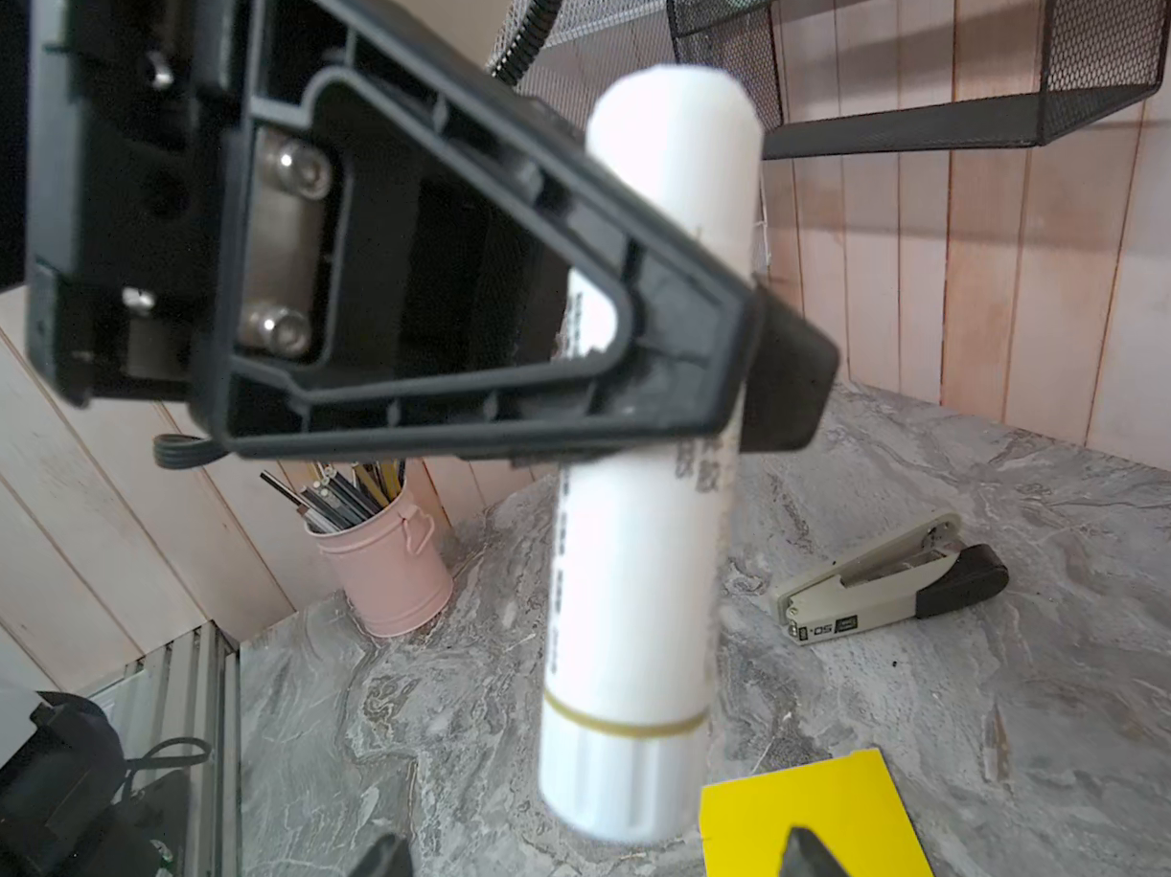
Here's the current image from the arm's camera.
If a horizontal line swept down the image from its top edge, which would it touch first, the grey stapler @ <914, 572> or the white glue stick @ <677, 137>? the white glue stick
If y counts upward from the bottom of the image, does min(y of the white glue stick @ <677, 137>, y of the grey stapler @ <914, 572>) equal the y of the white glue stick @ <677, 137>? no
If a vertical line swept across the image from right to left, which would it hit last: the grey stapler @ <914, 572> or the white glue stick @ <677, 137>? the white glue stick
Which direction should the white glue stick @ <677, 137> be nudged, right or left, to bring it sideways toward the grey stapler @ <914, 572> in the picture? right
